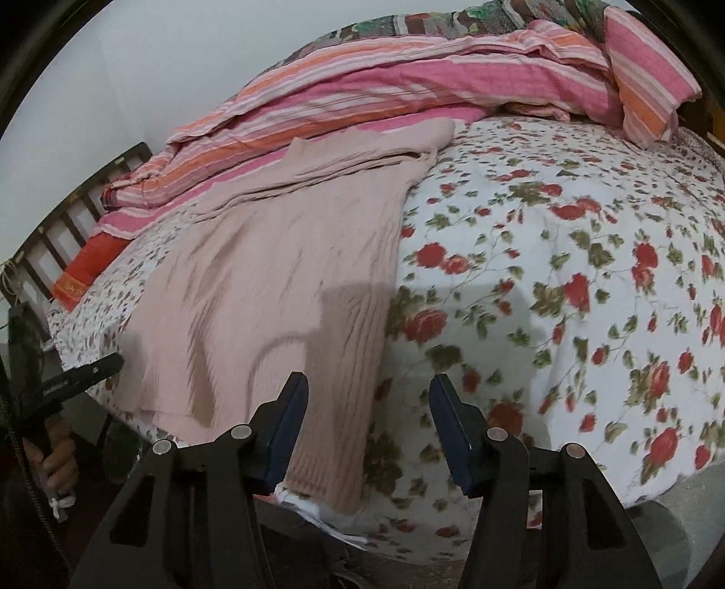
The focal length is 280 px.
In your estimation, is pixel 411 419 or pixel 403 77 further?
pixel 403 77

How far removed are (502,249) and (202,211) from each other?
0.416m

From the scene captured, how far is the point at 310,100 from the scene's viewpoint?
428mm

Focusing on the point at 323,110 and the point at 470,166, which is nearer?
the point at 470,166

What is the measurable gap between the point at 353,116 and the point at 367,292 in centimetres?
47.4

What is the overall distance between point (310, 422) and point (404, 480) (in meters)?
0.053

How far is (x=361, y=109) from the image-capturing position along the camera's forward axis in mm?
434

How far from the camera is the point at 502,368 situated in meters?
0.116

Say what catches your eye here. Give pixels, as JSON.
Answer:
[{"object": "dark slatted headboard", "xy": [68, 213]}]

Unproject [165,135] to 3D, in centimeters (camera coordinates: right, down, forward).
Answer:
(-92.3, -78.9, 82.9)

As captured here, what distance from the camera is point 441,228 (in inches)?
6.36

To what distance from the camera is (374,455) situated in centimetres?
12.1

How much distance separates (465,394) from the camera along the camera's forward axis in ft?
0.393

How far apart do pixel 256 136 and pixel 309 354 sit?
575 millimetres

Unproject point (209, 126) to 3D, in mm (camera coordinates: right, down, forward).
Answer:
(-389, -446, 492)

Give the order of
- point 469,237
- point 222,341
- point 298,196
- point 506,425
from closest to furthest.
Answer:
point 506,425, point 469,237, point 222,341, point 298,196

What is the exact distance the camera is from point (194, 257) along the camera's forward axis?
0.836 ft

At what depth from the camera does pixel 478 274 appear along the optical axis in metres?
0.136
